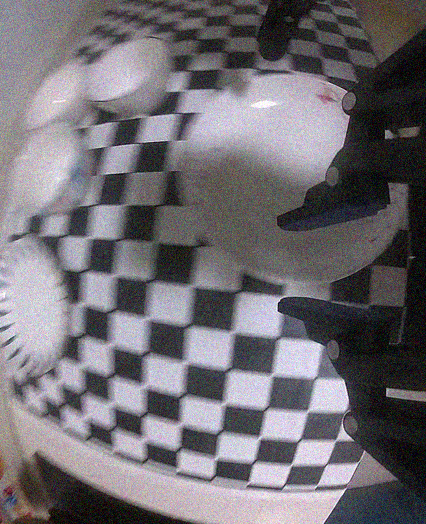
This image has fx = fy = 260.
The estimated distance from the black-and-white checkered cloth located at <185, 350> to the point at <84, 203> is 236 millimetres.
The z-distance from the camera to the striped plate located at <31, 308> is 329 millimetres.
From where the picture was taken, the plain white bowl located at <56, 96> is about 284 millimetres away.
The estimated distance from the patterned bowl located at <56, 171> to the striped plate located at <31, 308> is 216 millimetres.
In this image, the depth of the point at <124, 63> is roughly 265 millimetres.
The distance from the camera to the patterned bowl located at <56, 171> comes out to 275 millimetres.
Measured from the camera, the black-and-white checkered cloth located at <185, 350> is 280 millimetres away.
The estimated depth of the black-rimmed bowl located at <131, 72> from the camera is 266 millimetres.
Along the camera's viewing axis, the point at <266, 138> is 271 millimetres out.
